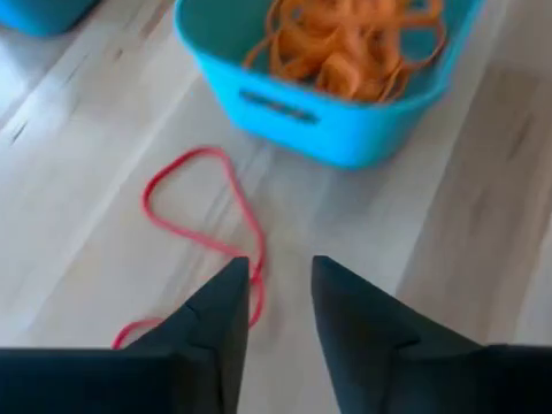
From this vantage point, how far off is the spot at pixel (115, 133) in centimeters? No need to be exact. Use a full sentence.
The spot at pixel (115, 133) has a depth from the camera of 19 centimetres.
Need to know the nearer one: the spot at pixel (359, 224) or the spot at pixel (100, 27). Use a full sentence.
For the spot at pixel (359, 224) versus the spot at pixel (100, 27), closer to the camera is the spot at pixel (359, 224).
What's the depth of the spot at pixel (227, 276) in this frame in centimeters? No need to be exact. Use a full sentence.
As far as I can tell, the spot at pixel (227, 276) is 9 centimetres from the camera.
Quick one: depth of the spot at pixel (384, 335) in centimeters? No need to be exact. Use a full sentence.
The distance from the camera to the spot at pixel (384, 335) comes out to 6 centimetres.
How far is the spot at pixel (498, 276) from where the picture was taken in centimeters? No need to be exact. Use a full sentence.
Seen from the camera, the spot at pixel (498, 276) lies at a depth of 15 centimetres.
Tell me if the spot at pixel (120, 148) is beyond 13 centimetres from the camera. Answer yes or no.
Yes
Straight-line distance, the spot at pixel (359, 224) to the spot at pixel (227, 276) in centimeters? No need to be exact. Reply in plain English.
Straight-line distance, the spot at pixel (359, 224) to the spot at pixel (227, 276): 9 centimetres.
